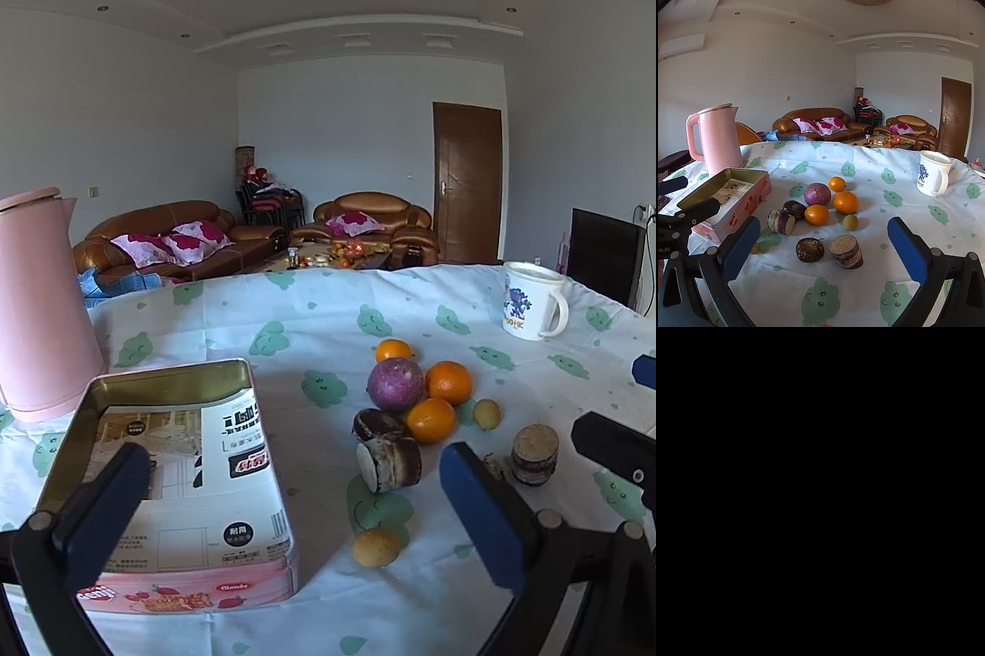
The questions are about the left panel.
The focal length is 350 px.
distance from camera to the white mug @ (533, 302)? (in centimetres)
Close to 42.6 cm.
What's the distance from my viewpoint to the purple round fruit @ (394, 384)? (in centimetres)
Maybe 28.3 cm.
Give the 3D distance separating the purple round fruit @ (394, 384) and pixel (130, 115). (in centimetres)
Approximately 348.5 cm.
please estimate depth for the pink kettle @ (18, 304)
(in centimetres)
The camera is 23.2 cm from the pink kettle @ (18, 304).
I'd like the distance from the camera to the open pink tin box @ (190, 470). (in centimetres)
About 23.0 cm.
